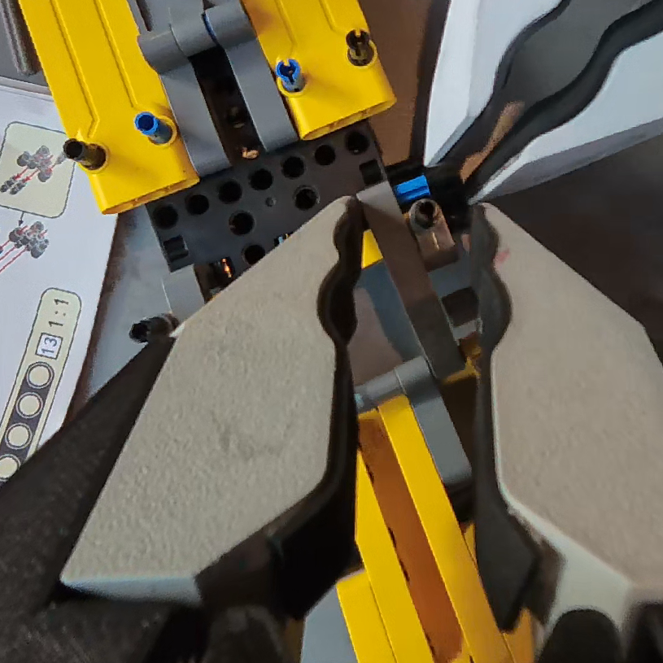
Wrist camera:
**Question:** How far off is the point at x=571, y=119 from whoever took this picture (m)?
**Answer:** 0.123 metres

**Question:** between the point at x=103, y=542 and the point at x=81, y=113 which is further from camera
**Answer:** The point at x=81, y=113

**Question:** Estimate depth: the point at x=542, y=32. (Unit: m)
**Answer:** 0.169 metres

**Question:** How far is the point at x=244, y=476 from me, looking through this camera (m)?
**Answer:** 0.078 metres

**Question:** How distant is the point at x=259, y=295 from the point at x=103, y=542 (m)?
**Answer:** 0.044 metres

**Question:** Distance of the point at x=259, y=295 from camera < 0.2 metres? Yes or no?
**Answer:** Yes

